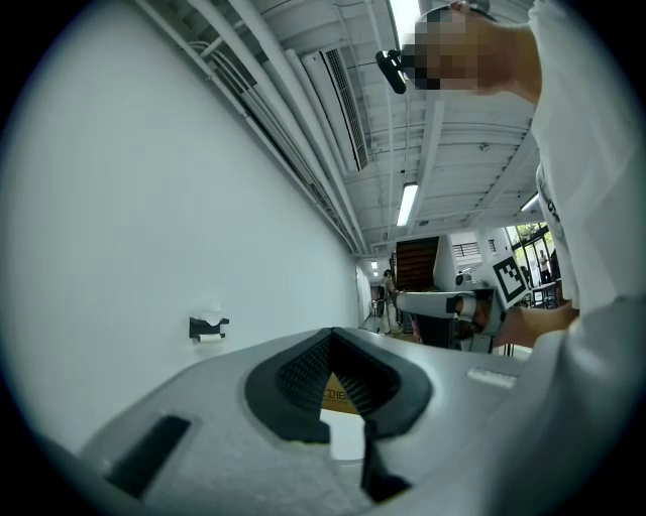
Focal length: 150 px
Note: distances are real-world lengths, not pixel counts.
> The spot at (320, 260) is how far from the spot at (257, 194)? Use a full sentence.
The distance from the spot at (257, 194) to the spot at (320, 260) is 135 cm.
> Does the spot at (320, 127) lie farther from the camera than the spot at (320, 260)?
No.
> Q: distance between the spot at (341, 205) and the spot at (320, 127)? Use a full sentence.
Measured point to point, the spot at (341, 205) and the spot at (320, 127) are 125 cm apart.
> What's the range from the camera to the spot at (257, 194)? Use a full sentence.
In this image, the depth of the spot at (257, 194) is roughly 114 cm.
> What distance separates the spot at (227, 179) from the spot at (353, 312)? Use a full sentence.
The Euclidean distance from the spot at (227, 179) to the spot at (353, 312) measures 400 cm.
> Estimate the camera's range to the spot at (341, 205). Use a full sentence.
Along the camera's viewing axis, the spot at (341, 205) is 227 cm out.
